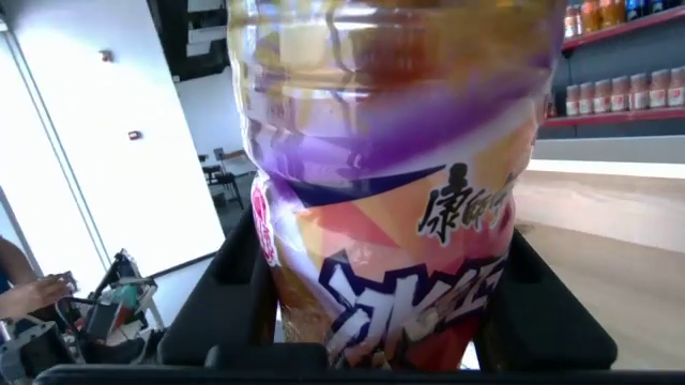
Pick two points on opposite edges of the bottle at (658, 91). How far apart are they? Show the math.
Real span ≈ 17.6 cm
Edge pixels: (657, 107), (660, 69)
Span in the image = √((660 − 657)² + (107 − 69)²) = 38 px
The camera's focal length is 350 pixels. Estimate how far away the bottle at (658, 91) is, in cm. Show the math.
Distance from the camera = focal length × real span ÷ span in the image = 350 × 17.6 ÷ 38 = 162.1 cm
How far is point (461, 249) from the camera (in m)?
0.068
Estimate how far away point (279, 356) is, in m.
0.061
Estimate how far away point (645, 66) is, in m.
1.754
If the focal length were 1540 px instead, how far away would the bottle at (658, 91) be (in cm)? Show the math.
Distance from the camera = focal length × real span ÷ span in the image = 1540 × 17.6 ÷ 38 = 713.3 cm
